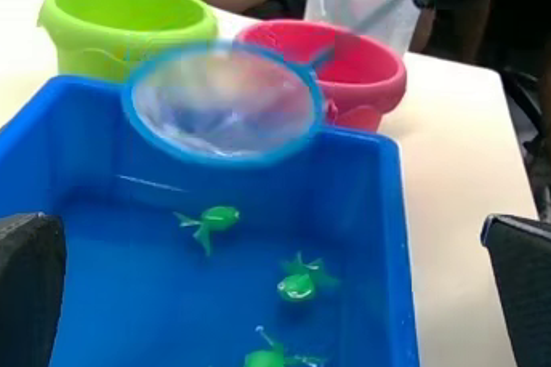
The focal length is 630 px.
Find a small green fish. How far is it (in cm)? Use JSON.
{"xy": [217, 218], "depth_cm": 35.6}
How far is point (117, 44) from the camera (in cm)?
36.8
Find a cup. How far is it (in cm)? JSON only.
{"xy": [152, 16], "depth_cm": 46.8}
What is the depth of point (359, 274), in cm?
29.2
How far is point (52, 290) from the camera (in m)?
0.090
